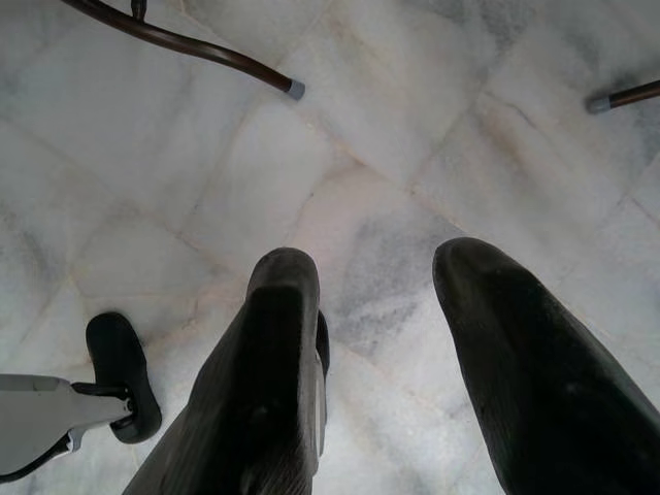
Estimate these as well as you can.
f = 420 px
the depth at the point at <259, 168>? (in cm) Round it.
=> 64 cm
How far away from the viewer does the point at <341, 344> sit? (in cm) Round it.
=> 63 cm
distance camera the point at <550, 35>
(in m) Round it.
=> 0.64 m
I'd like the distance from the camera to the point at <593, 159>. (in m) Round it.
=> 0.64 m
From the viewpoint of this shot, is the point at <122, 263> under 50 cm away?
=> no
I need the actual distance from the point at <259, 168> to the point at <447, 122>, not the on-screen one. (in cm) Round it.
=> 30 cm
